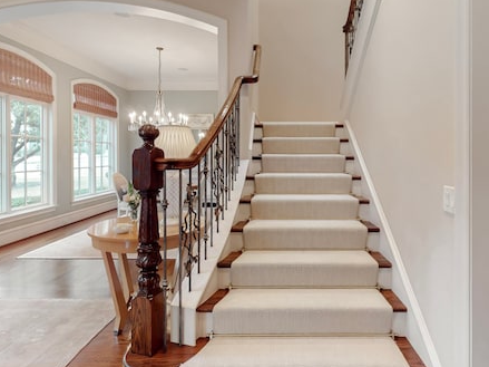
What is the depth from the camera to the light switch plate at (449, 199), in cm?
155.0
